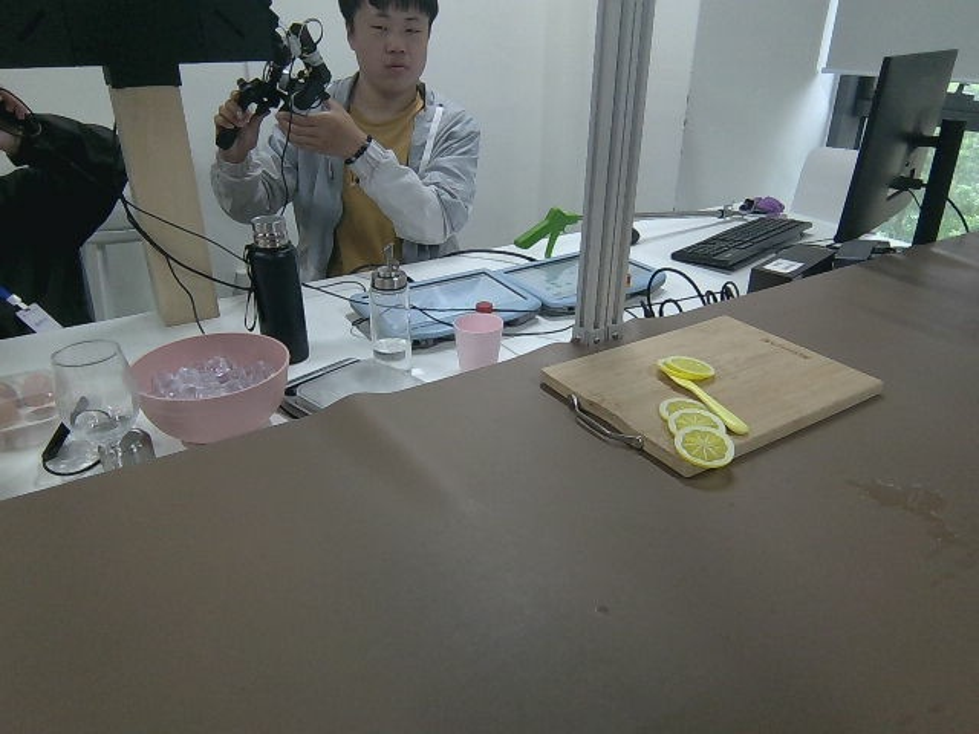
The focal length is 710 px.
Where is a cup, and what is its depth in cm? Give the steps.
Position in the image: (478, 329)
Edge pixels: (456, 341), (499, 341)
Size in the image = 499 - 456 = 43 px
Actual size: about 6.4 cm
Depth = focal length * actual size / size in the image = 710 * 6.4 / 43 = 105.7 cm
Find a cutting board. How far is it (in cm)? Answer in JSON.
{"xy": [780, 386], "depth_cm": 82.0}
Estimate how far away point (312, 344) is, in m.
1.188
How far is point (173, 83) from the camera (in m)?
1.111
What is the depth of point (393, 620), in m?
0.524
